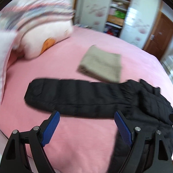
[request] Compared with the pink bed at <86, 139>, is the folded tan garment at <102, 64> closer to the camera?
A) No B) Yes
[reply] A)
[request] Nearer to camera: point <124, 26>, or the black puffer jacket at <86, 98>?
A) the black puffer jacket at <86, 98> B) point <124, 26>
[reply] A)
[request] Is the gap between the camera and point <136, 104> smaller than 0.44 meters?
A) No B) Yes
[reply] B)
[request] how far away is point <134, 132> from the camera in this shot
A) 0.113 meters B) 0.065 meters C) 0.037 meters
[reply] B)
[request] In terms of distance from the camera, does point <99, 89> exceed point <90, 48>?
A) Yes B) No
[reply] B)
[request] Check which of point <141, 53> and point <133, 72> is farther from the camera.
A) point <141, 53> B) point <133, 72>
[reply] A)
